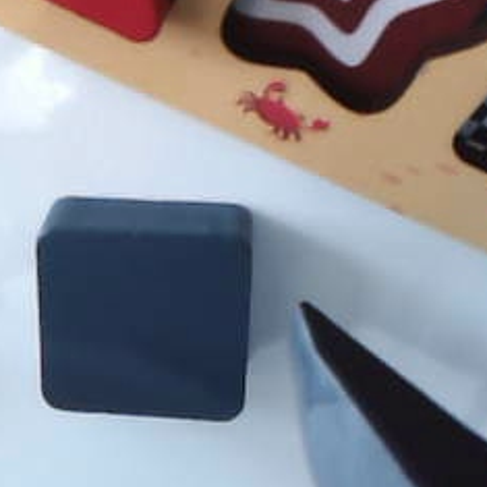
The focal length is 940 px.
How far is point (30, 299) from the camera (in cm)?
15.2
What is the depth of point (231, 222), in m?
0.135
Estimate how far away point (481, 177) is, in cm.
12.6
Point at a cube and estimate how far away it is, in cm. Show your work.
Location: (141, 278)
Edge pixels: (137, 414), (147, 202)
Apparent span = √((147 - 137)² + (414 - 202)²) = 212 px
Real span ≈ 3.3 cm
Distance from the camera = focal length × real span / apparent span = 940 × 3.3 / 212 = 14.6 cm
